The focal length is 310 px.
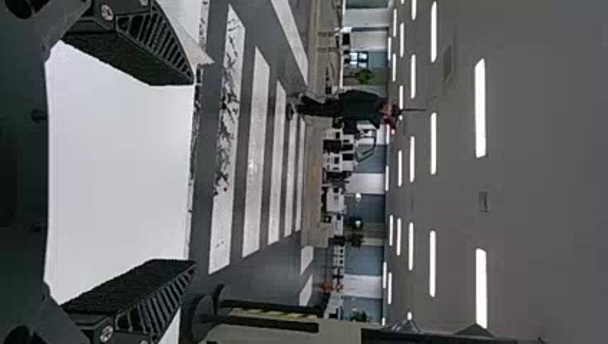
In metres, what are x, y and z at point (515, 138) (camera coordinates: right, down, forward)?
(2.113, -0.331, 3.162)

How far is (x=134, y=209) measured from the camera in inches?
20.61

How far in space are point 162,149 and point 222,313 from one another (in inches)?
97.28

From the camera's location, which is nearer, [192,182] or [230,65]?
[192,182]

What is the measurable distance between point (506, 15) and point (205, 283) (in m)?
4.12

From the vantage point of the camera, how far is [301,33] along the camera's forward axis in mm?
5904

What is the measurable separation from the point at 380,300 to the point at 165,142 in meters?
15.36

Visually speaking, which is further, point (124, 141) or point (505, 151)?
point (505, 151)

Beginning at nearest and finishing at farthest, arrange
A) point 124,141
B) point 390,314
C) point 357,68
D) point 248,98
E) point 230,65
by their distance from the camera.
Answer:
point 124,141, point 230,65, point 248,98, point 390,314, point 357,68

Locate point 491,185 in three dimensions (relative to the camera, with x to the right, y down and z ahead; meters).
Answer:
(2.165, 0.178, 3.681)

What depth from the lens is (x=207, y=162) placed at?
2.37 m

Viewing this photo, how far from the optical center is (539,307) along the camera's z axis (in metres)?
2.62

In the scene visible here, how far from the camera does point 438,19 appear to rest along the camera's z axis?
6.42 metres

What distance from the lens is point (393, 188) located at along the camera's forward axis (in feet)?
40.19

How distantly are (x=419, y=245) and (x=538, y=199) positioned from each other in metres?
4.94

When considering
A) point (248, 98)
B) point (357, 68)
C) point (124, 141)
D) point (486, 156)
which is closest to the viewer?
point (124, 141)

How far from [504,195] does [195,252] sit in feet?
10.32

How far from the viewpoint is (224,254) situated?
2.73 metres

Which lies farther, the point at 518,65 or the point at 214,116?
the point at 518,65

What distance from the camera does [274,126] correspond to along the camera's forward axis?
13.980 feet

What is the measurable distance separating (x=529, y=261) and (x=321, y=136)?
5845mm

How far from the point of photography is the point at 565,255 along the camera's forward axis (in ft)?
7.68

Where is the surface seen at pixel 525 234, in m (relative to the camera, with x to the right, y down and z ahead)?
(2.026, 0.597, 2.889)
